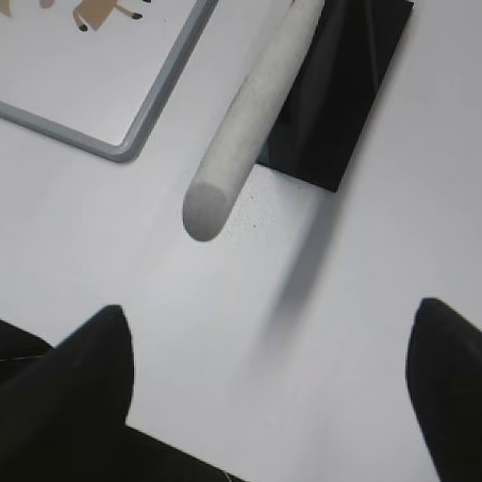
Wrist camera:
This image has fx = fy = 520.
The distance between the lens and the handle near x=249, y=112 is 20.2 cm.
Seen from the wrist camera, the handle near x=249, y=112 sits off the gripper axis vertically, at 3.3 cm up.
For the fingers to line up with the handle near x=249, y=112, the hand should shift 0.7 cm to the left.
